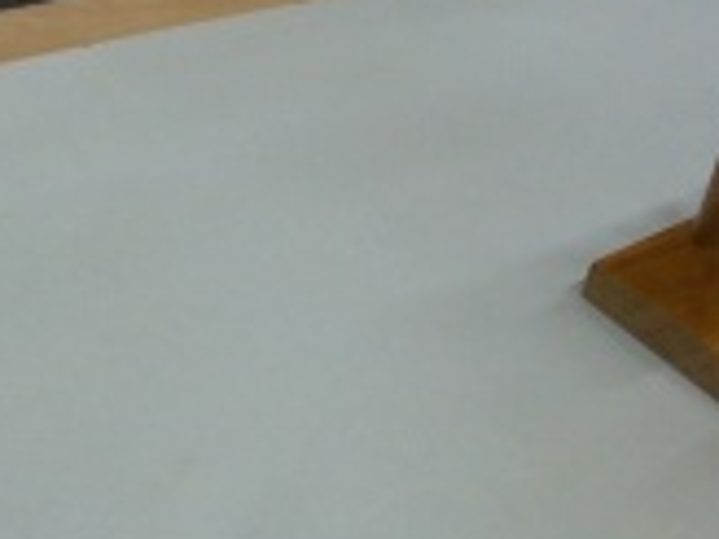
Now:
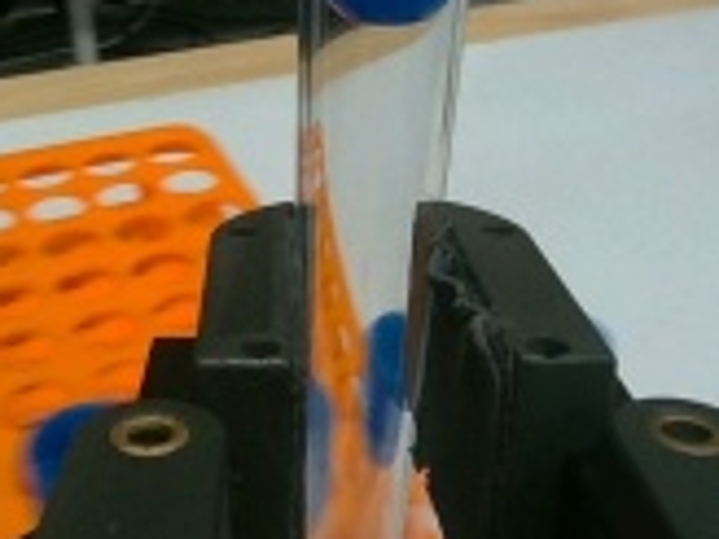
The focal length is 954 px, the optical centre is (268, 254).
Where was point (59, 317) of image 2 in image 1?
out of view
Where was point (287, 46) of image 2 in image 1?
out of view
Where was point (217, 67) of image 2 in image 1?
out of view
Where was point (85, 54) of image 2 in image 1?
out of view
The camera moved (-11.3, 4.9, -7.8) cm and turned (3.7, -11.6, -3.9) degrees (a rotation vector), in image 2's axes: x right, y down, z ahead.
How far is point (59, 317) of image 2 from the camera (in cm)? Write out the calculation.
Same point in image 1: out of view, so can't triangulate
Estimated depth ≈ 26.0 cm
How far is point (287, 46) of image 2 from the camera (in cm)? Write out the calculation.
Same point in image 1: out of view, so can't triangulate
Estimated depth ≈ 58.0 cm
